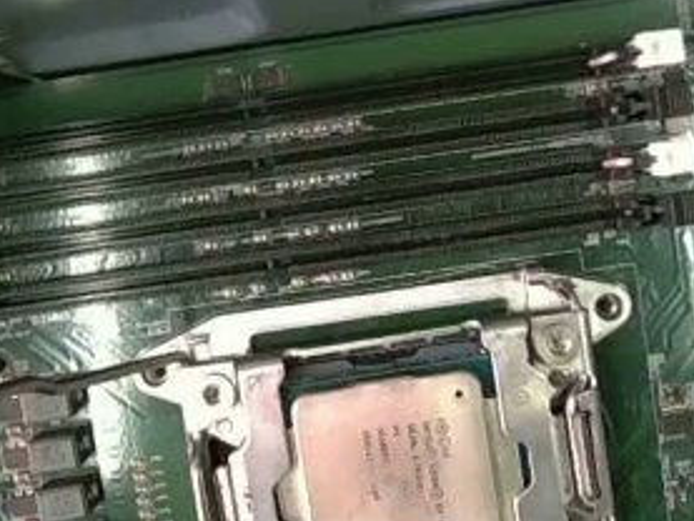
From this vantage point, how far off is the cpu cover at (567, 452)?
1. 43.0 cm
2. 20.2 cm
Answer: 2
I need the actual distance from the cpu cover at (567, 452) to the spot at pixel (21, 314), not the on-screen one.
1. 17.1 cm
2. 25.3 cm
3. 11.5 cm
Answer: 3
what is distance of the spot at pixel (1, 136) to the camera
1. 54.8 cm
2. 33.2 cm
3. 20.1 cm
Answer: 3
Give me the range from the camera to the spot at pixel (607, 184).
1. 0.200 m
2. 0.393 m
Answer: 1
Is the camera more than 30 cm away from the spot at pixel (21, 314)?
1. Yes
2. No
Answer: 2
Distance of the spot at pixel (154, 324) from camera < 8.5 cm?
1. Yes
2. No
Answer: 2
